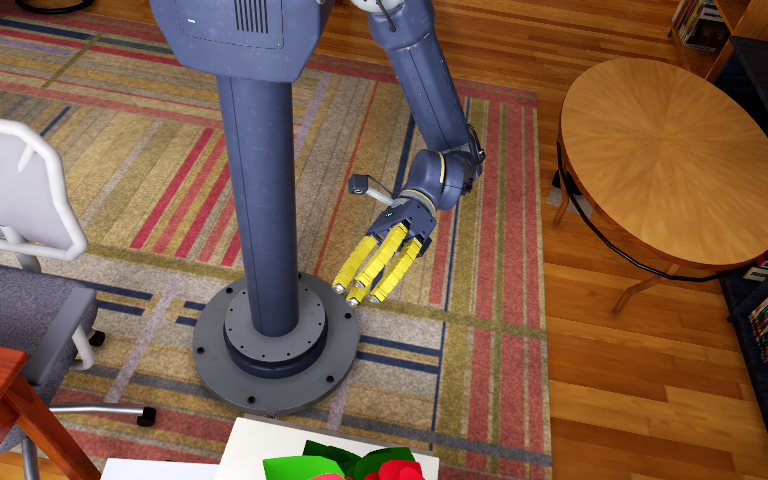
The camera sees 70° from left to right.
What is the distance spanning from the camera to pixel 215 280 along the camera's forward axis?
1995mm

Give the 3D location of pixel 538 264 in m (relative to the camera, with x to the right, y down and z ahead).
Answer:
(0.614, 0.097, 2.195)

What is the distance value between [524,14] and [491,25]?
0.321 metres

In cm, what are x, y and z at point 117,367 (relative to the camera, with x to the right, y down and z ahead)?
(-83.8, 40.1, 173.6)

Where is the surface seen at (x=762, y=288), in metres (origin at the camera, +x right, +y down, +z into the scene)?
(1.331, 0.171, 1.942)

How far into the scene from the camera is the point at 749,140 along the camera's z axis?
200.8cm

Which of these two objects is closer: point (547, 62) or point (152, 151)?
point (152, 151)

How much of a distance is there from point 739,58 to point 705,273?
35.72 inches

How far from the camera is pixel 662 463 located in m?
1.704

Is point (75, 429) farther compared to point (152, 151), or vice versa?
point (152, 151)

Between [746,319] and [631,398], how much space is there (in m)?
0.587

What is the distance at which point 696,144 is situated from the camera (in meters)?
1.959

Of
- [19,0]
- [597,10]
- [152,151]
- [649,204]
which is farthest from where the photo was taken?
[597,10]

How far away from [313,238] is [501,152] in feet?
3.463

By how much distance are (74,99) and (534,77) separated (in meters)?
2.407

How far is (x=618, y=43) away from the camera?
3.544 meters

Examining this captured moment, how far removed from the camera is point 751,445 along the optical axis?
1772 mm

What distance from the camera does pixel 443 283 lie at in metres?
2.085

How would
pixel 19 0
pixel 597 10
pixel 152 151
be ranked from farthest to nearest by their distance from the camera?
pixel 597 10
pixel 19 0
pixel 152 151

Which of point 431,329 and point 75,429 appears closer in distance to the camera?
point 75,429

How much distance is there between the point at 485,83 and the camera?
305.7cm

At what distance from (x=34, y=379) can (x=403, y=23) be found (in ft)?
3.100

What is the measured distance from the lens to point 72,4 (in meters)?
3.221
